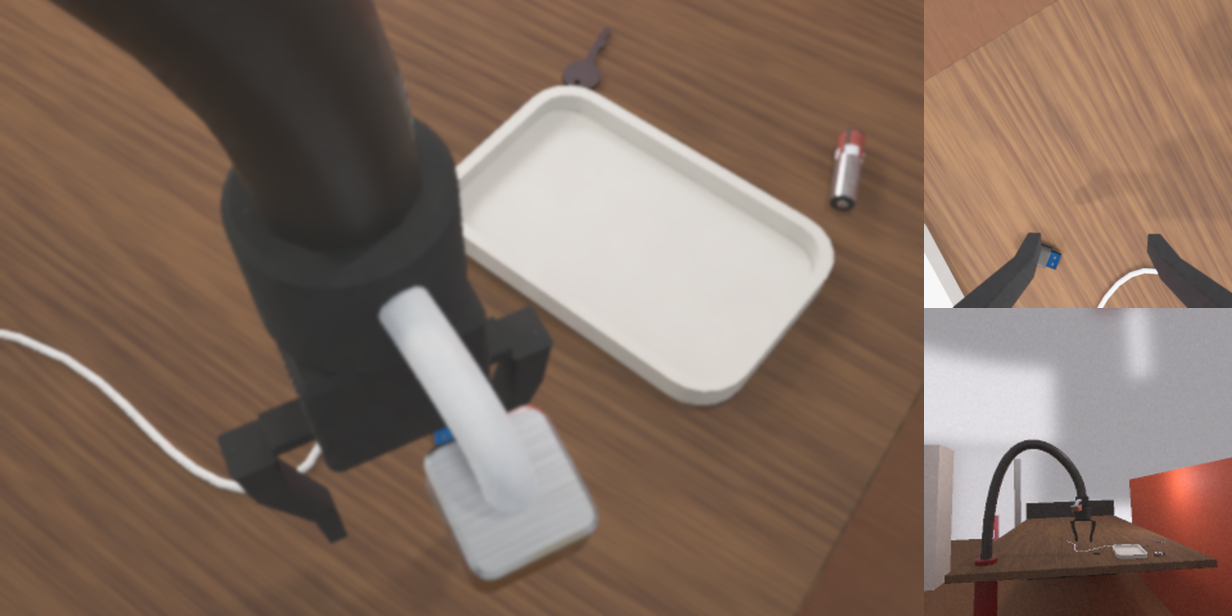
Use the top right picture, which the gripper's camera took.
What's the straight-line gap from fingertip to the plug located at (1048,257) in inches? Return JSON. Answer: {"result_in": 2.9}
